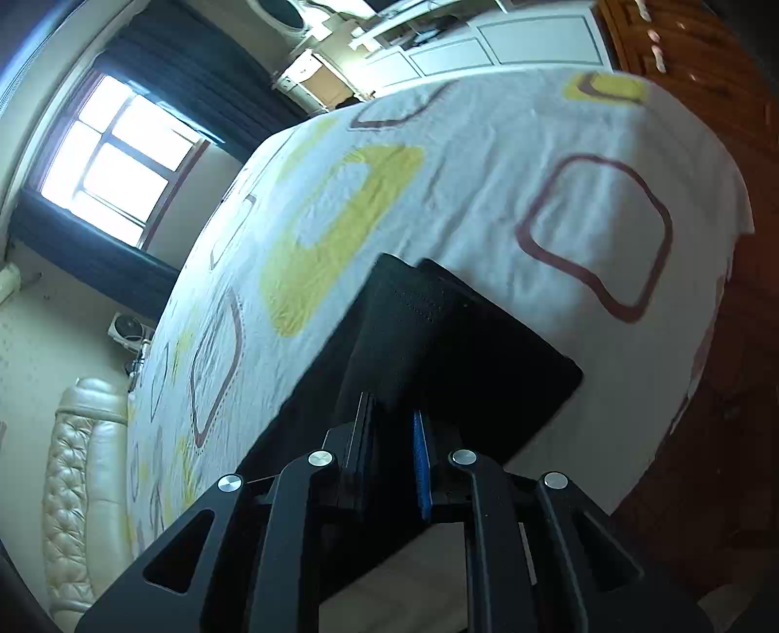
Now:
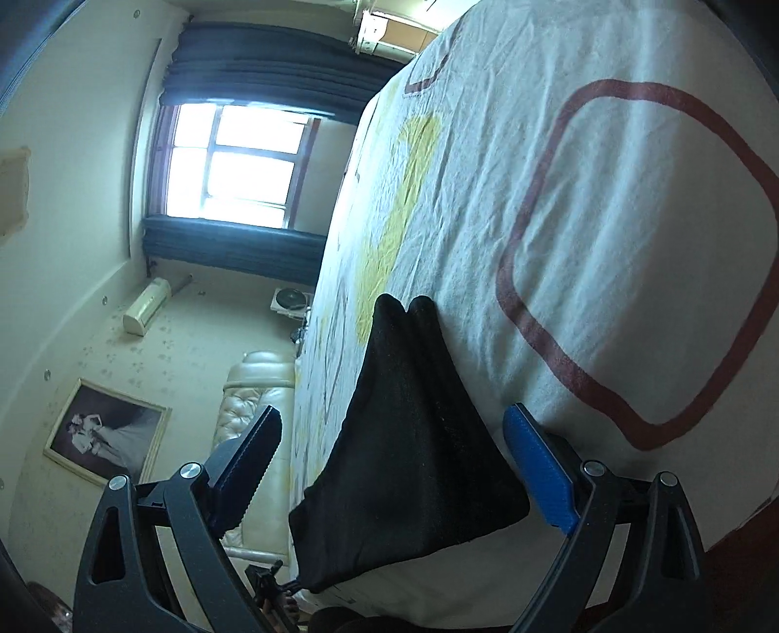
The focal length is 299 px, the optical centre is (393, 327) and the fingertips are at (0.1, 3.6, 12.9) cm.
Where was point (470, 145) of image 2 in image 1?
[470, 168]
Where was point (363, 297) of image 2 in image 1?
[288, 291]
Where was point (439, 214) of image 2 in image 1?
[435, 208]
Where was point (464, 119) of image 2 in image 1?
[459, 151]
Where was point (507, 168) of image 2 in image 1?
[515, 183]
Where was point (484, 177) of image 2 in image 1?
[492, 187]
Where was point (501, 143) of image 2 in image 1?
[507, 170]
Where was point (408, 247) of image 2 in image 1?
[385, 233]
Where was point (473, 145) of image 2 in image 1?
[475, 168]
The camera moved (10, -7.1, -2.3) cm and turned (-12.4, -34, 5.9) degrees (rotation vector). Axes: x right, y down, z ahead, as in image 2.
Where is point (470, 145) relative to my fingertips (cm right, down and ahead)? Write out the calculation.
In image 1: (470, 168)
Lens distortion: large, but it mostly cancels out here
With the camera's turn undone = (470, 168) rotated by (12.4, 34, -5.9) degrees = (745, -70)
Shift in x = 745 - 470 = 275 px
Pixels from centre = 745 - 393 = 352 px
Depth = (focal length * move right - pixels from centre * move ahead) / shift = (299 * 10 - 352 * (-2.3)) / 275 = (2990 - (-809.6)) / 275 = 3799.6 / 275 = 13.8 cm
Right of the camera ~ 4.2 cm
Down from the camera ~ -10.0 cm
Offset = (right, down, depth) - fingertips = (4.2, -10.0, 13.8) - (0.1, 3.6, 12.9) = (4.1, -13.6, 0.9) cm
If I closed now, would that point be between the fingertips? no
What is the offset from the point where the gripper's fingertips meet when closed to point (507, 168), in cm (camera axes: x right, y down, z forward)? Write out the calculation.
In image 1: (515, 183)
Lens distortion: large, but it mostly cancels out here
With the camera's turn undone = (515, 183) rotated by (12.4, 34, -5.9) degrees = (879, -105)
Shift in x = 879 - 507 = 372 px
Pixels from centre = 879 - 393 = 486 px
Depth = (focal length * move right - pixels from centre * move ahead) / shift = (299 * 10 - 486 * (-2.3)) / 372 = (2990 - (-1117.8)) / 372 = 4107.8 / 372 = 11.0 cm
Right of the camera ~ 5.0 cm
Down from the camera ~ -7.0 cm
Offset = (right, down, depth) - fingertips = (5.0, -7.0, 11.0) - (0.1, 3.6, 12.9) = (4.9, -10.6, -1.9) cm
If I closed now, would that point be between the fingertips? no
